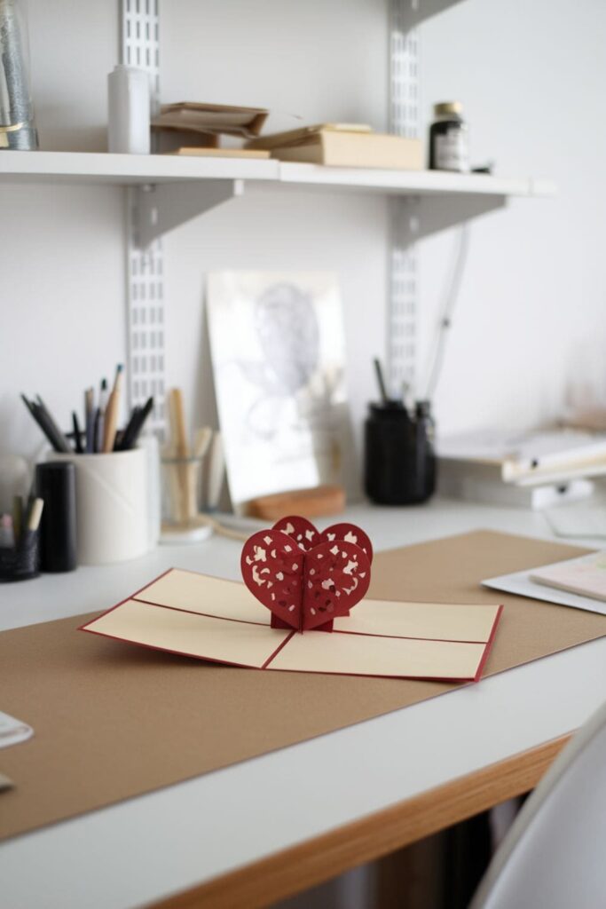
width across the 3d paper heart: 0.3 feet.
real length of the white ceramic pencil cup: 0.3 feet.
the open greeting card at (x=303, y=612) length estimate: 1.0 feet.
